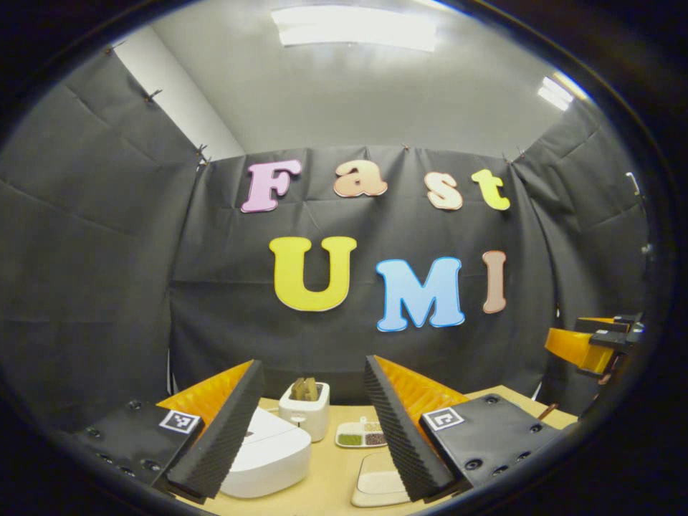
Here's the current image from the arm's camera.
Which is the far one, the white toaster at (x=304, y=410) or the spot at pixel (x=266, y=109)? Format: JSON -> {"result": "spot at pixel (x=266, y=109)"}
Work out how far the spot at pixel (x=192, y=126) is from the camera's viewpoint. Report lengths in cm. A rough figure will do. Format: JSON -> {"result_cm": 157}
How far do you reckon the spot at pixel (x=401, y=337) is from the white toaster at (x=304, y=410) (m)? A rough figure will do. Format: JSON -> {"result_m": 0.50}
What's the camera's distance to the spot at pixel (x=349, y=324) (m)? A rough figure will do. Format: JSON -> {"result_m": 0.85}
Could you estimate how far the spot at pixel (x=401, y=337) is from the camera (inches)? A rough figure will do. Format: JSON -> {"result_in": 33}
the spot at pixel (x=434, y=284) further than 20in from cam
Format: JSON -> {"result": true}
